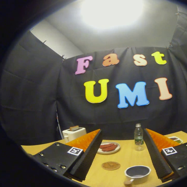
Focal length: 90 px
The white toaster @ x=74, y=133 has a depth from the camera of 50.8 centimeters.
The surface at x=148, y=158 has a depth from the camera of 24.1 centimeters.
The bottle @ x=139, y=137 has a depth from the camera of 38.3 centimeters.
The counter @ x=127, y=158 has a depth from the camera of 29.5 centimeters.
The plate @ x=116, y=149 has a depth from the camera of 41.1 centimeters.
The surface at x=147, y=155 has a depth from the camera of 26.5 centimeters.
